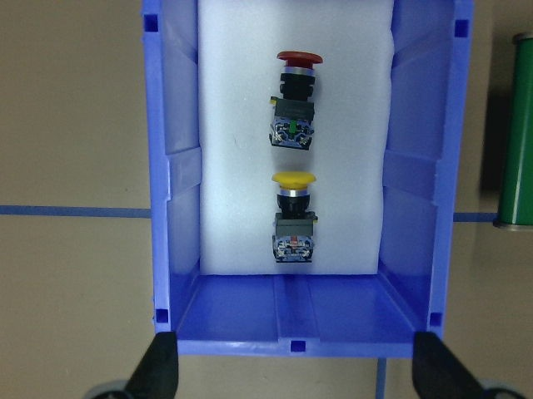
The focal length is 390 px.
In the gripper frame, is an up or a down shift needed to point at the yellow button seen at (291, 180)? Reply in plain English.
To aim directly at the yellow button seen at (291, 180), the end effector must shift, in its own frame, up.
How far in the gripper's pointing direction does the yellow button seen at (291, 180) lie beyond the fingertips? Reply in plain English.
To be level with the yellow button seen at (291, 180), the gripper must still advance 17.2 cm.
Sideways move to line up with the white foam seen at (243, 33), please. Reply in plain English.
In the left-right direction, the white foam seen at (243, 33) is displaced from the claw by 3.6 cm left.
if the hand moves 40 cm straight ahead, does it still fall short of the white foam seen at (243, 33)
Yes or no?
no
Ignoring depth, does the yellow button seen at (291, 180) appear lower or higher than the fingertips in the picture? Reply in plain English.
In the picture, the yellow button seen at (291, 180) appears higher than the fingertips.
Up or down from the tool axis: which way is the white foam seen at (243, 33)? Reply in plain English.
To aim directly at the white foam seen at (243, 33), the end effector must shift, in its own frame, up.
